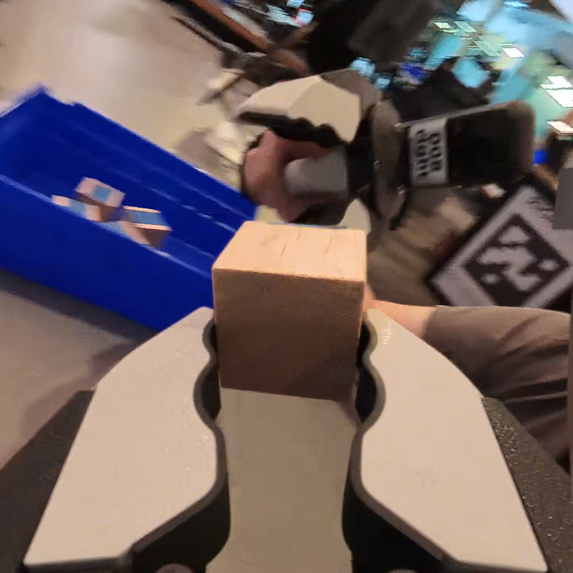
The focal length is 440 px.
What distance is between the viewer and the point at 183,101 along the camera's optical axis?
114.3 cm

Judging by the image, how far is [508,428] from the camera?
0.268 feet

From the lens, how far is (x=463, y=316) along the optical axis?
0.496 m

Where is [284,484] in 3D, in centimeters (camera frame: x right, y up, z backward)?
(0.0, -20.3, -41.5)

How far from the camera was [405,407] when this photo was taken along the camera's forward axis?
0.285 feet

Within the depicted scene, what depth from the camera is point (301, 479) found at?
0.430 m

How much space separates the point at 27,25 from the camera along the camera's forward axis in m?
0.963

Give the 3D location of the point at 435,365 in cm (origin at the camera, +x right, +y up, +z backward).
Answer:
(3.6, -2.0, -10.1)

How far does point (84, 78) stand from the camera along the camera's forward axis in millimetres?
927

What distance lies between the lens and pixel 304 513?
40.0 centimetres

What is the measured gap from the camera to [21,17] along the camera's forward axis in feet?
3.223
